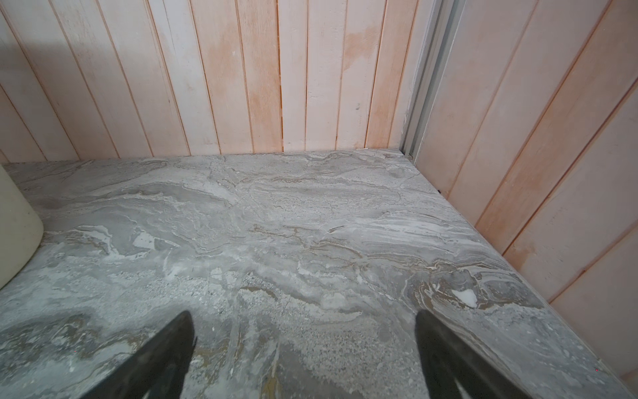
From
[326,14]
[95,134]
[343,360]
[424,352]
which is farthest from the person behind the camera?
[95,134]

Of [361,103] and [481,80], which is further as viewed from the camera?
[361,103]

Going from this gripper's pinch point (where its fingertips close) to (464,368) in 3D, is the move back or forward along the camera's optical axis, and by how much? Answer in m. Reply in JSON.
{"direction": "back", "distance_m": 0.028}

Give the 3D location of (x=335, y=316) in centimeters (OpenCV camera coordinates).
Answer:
(2.9, 10.3, 20.3)

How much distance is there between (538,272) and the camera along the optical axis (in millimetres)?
278

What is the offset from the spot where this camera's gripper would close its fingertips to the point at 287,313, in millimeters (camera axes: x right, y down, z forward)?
(-13, 51, 110)

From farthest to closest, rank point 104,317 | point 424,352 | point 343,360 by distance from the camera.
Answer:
point 104,317 → point 343,360 → point 424,352

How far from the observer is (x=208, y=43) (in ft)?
1.278

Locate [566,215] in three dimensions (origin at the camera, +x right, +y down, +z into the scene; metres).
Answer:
(0.294, 0.021, 0.249)

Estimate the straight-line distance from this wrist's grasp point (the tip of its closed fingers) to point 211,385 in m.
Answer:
0.125

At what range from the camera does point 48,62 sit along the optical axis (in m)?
0.381

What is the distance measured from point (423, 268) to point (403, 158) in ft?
0.828

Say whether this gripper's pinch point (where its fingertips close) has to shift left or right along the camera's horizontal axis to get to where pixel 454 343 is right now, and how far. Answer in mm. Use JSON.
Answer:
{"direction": "right", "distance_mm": 50}

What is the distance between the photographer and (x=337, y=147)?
0.510 meters

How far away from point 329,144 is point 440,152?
22.1 centimetres

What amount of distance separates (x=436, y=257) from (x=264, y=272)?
0.642 ft

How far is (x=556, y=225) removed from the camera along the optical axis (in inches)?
10.12

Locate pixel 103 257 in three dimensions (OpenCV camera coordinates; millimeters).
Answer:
(-226, 65, 253)

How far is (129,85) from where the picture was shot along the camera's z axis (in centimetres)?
41.2

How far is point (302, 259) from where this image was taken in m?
0.252

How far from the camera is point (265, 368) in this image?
172 millimetres

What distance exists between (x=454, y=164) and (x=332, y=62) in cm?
28.5

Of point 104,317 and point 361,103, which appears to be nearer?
point 104,317

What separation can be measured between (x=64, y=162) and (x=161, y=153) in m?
0.163

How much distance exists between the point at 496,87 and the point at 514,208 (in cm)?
16.2

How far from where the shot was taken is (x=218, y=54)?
15.73 inches

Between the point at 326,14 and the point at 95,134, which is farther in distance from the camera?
the point at 95,134
